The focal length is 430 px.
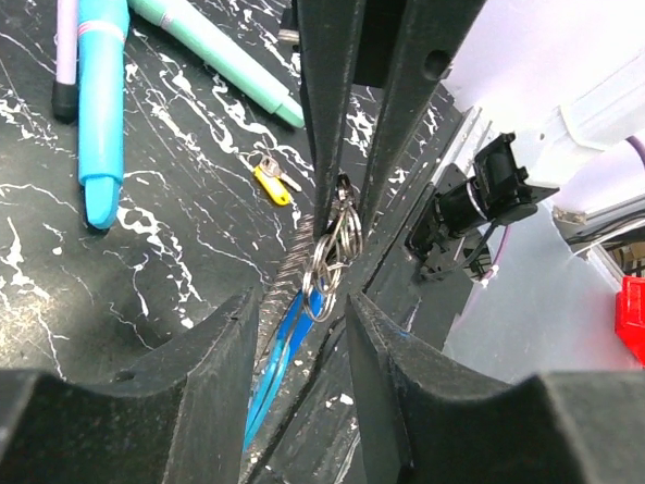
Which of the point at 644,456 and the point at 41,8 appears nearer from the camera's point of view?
the point at 644,456

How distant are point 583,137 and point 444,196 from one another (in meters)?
0.19

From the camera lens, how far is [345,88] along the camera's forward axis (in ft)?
0.48

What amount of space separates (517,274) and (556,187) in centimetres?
21.7

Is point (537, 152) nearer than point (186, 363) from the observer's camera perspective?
No

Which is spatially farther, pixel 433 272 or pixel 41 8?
pixel 433 272

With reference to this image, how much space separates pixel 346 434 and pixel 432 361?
0.34m

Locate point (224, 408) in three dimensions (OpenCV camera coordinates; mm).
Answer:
(-20, 34, 86)

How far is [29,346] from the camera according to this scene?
272 millimetres

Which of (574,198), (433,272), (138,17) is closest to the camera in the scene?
(138,17)

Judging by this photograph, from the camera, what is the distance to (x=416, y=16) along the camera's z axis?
12.9cm

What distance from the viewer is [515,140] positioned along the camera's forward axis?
0.47 meters

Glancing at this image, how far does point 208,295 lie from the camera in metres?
0.36

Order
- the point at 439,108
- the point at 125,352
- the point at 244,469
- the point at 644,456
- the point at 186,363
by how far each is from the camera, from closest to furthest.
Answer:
the point at 644,456 → the point at 186,363 → the point at 125,352 → the point at 244,469 → the point at 439,108

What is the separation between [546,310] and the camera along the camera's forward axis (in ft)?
2.18

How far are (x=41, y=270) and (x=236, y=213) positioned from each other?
168 mm

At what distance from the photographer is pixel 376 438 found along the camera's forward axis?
8.5 cm

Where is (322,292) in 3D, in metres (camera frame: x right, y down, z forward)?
(0.000, 0.018, 0.156)

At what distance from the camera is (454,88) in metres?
0.76

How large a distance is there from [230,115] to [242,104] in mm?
23

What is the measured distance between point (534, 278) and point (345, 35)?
0.64 metres

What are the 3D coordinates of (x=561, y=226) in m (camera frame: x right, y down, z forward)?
(0.439, -0.028, 0.793)

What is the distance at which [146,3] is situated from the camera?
396 mm
